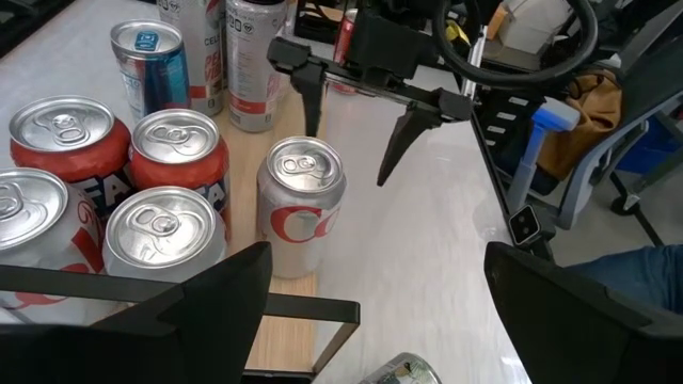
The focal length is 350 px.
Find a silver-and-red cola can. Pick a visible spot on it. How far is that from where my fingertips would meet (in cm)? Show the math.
Where the fingertips would meet: at (376, 256), depth ≈ 11.0 cm
Silver-and-red cola can: at (302, 179), depth ≈ 23.4 cm
Forward = object depth − fingertip depth = 23.4 − 11.0 = 12.4 cm
Right of the fingertips ≈ -3.8 cm
Down from the fingertips ≈ -3.0 cm
Straight-line distance = √(forward² + right² + down²) = √(12.4² + (-3.8)² + (-3.0)²) = 13.3 cm
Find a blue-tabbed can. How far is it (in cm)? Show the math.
Position in the image: (147, 47)
Opposite edges: (122, 73), (185, 57)
Size in pixels = √((185 − 122)² + (73 − 57)²) = 65 px
Physical size ≈ 5.0 cm
Distance from the camera = focal length × physical size / size in pixels = 350 × 5.0 / 65 = 26.9 cm
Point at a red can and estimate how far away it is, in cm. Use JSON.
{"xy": [178, 156], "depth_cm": 22.3}
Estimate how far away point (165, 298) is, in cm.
6.8
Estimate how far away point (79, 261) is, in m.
0.19
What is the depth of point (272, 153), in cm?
23.9
